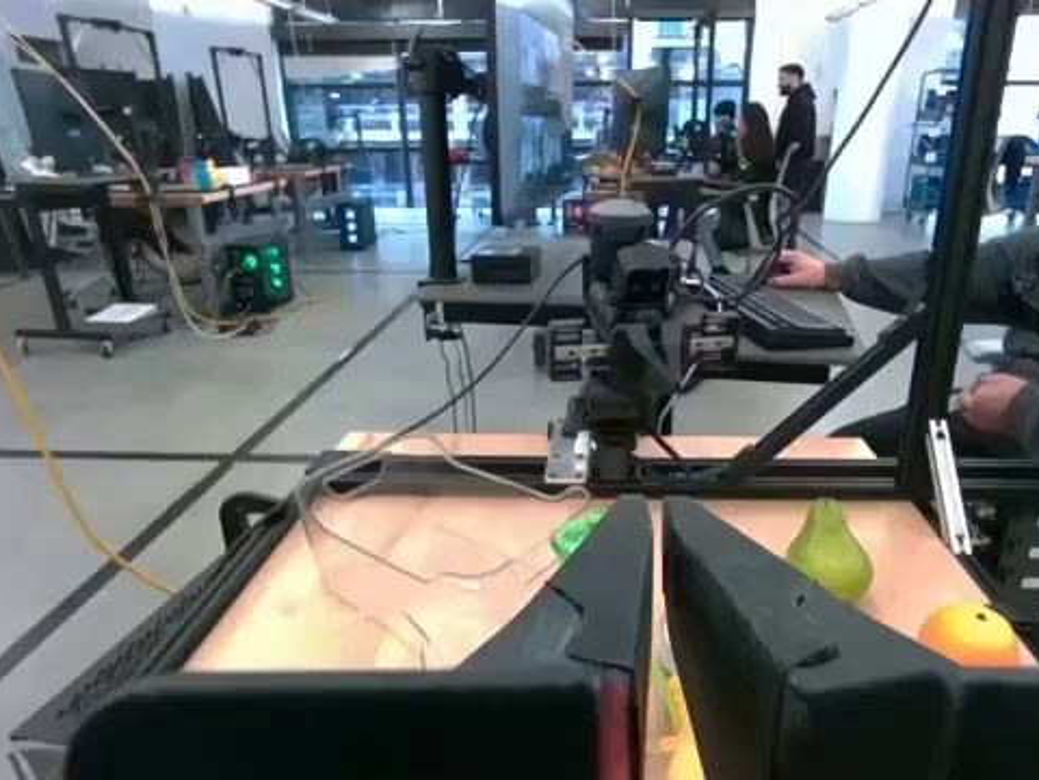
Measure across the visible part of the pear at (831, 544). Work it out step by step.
Actual span: about 7.1 cm
Endpoints: (803, 526), (871, 572)
Span in the image = sqrt((871 - 803)^2 + (572 - 526)^2) = 82 px
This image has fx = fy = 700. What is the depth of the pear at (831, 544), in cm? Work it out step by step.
Distance from the camera = focal length * actual span / span in the image = 700 * 7.1 / 82 = 60.6 cm
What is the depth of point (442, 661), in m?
0.588
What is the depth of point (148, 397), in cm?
310.8
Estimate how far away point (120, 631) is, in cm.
176.0
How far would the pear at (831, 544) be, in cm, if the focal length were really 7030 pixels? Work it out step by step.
Distance from the camera = focal length * actual span / span in the image = 7030 * 7.1 / 82 = 608.7 cm
